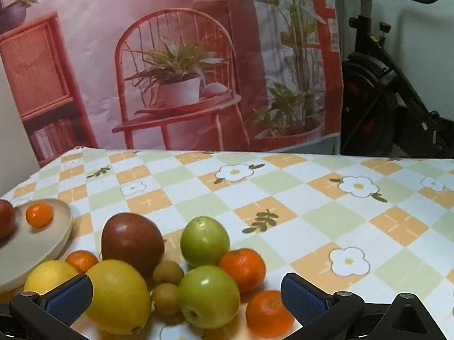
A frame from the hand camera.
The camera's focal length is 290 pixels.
If the plate at (x=16, y=256) is the target, which direction of camera turn would worsen the aim, left or right?
[A] left [B] right
Answer: [B] right
Does the part of the plate at (x=16, y=256) lie within pixel columns 0 to width / 2?
[A] no [B] yes
Answer: [B] yes
